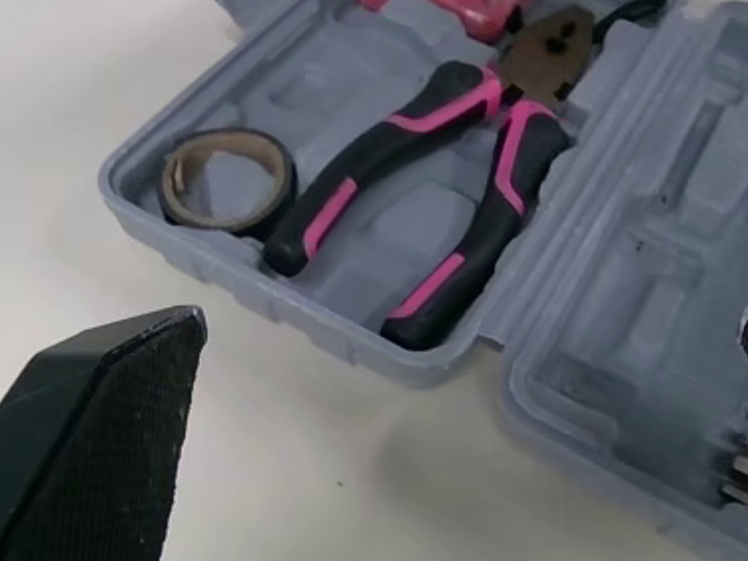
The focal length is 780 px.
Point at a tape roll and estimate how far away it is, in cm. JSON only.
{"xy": [186, 164], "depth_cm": 24.2}
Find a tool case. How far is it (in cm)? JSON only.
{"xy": [713, 124], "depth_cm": 25.6}
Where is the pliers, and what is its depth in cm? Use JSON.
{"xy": [541, 64], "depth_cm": 26.9}
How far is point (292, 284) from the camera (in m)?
0.220
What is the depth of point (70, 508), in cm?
6.4
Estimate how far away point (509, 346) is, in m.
0.197
